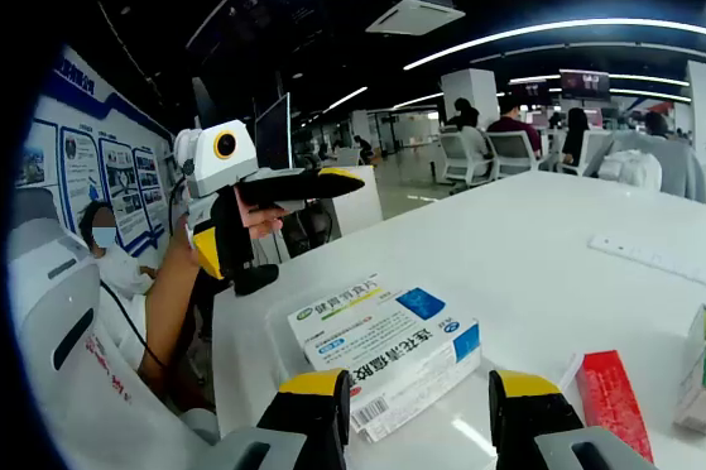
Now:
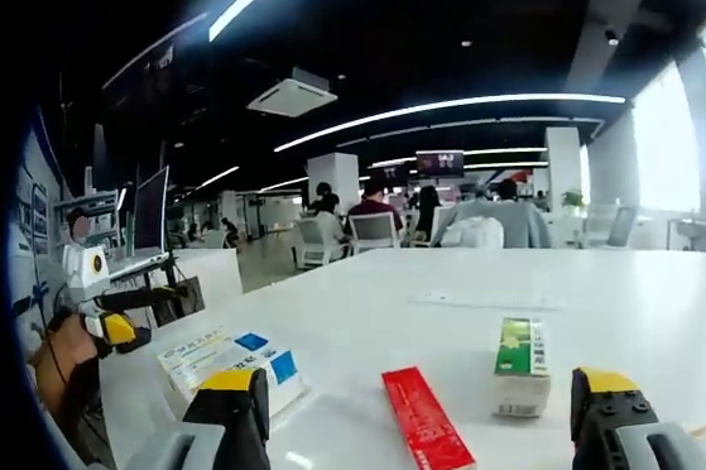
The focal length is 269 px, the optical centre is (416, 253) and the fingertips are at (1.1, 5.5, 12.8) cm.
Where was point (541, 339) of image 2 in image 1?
out of view
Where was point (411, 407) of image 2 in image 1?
[612, 411]
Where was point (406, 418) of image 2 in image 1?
[606, 426]
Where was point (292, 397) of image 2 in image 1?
[466, 373]
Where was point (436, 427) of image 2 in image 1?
[634, 442]
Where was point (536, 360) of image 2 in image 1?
out of view
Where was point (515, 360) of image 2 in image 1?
out of view
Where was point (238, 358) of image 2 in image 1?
[405, 330]
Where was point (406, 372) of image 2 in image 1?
[606, 357]
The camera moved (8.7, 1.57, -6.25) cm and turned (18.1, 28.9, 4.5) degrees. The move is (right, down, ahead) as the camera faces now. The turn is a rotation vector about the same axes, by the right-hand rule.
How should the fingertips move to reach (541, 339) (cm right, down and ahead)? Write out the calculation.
Match in image 1: out of view, so can't triangulate
Estimated depth ≈ 24.7 cm
Right of the camera ≈ 12.9 cm
Down from the camera ≈ 8.9 cm
Offset = (right, down, depth) - fingertips = (12.9, 8.9, 24.7) - (1.1, 5.5, 12.8) = (11.8, 3.4, 11.9) cm
Would the fingertips close on that exact spot? no
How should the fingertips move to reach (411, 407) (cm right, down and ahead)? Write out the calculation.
Match in image 1: (612, 411)
Lens distortion: too large to triangulate
Estimated depth ≈ 20.8 cm
Right of the camera ≈ -0.5 cm
Down from the camera ≈ 13.5 cm
Offset = (right, down, depth) - fingertips = (-0.5, 13.5, 20.8) - (1.1, 5.5, 12.8) = (-1.6, 8.0, 8.0) cm
Would the fingertips close on that exact spot? no
